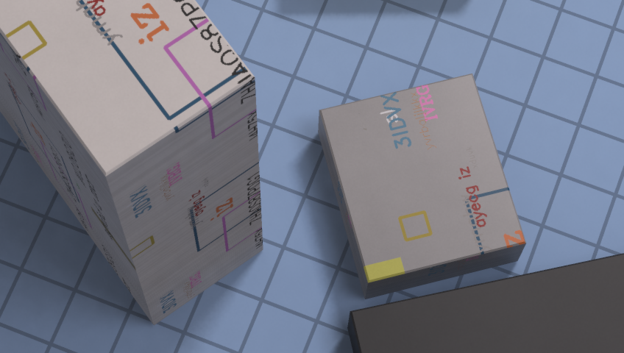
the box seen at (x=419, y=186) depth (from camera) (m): 0.729
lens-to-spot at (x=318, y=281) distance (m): 0.745
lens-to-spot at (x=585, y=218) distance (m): 0.757
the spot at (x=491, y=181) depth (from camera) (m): 0.730
